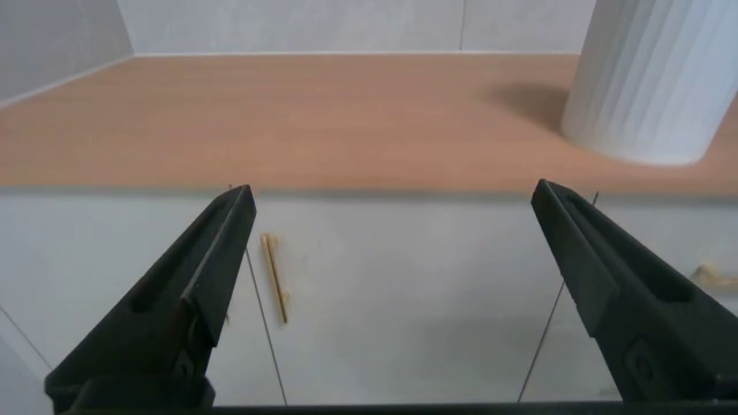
Query: Is it the holder near (662, 75) or the surface at (21, 83) that's farther from the camera?
Result: the surface at (21, 83)
Query: Now find how far the holder near (662, 75) is from the surface at (148, 100).
Result: approx. 689 millimeters
Query: The surface at (331, 96): how much farther than the surface at (212, 187)?
Result: approx. 227 millimeters
Query: Which of the surface at (148, 100) and the surface at (227, 58) is at the front, depth-wise?
Result: the surface at (148, 100)
Query: How far away from the viewer does the surface at (366, 363) sit?
Result: approx. 603 millimeters
Query: What's the range from the camera to the surface at (605, 96)?
Result: approx. 396 millimeters
